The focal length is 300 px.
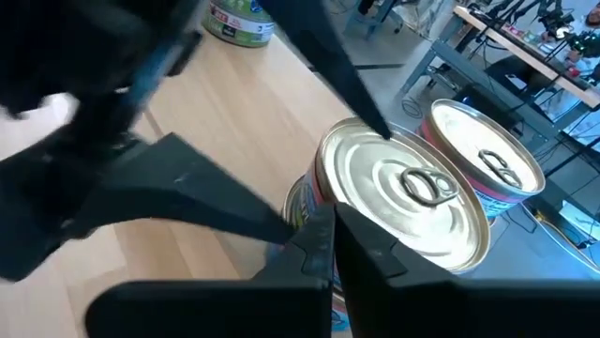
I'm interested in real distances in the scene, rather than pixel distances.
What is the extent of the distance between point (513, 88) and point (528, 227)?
1.08 meters

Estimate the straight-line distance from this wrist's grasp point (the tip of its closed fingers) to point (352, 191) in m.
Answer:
0.02

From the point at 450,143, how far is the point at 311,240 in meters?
0.15

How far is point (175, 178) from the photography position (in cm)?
12.0

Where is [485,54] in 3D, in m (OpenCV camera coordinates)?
(1.544, -0.937, 2.490)

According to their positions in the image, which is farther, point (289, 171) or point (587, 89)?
point (587, 89)

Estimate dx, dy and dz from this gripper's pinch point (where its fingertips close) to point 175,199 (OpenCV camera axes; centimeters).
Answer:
(-5.7, -0.7, 0.6)

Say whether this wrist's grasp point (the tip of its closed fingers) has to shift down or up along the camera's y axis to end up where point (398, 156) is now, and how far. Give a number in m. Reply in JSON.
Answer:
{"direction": "up", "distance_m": 0.025}

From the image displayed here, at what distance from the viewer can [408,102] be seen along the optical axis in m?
2.60

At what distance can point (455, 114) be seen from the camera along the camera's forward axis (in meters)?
0.22

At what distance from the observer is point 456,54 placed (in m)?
2.51

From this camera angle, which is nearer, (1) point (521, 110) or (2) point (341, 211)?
(2) point (341, 211)

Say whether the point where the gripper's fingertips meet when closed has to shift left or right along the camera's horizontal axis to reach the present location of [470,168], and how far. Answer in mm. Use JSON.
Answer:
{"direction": "right", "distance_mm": 92}

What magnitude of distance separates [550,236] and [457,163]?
262.9 cm

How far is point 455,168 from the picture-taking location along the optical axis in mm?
163

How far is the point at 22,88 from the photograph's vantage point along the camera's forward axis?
8.8 centimetres

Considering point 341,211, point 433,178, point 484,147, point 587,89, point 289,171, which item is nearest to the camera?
point 341,211

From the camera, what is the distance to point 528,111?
218.6 cm

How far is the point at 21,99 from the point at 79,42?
0.083 ft

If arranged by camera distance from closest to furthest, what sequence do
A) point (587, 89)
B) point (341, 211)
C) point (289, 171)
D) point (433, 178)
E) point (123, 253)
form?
point (341, 211) < point (433, 178) < point (289, 171) < point (123, 253) < point (587, 89)

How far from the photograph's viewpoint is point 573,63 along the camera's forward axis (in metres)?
2.12

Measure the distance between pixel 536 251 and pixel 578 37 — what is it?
1.54 m

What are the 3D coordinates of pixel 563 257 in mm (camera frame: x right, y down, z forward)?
(1783, 599, 2020)

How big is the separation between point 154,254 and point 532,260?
230.3cm

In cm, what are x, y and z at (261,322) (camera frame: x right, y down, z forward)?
(-0.4, 1.8, 3.5)

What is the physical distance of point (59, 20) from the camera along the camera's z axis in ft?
0.27

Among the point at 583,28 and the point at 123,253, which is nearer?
the point at 123,253
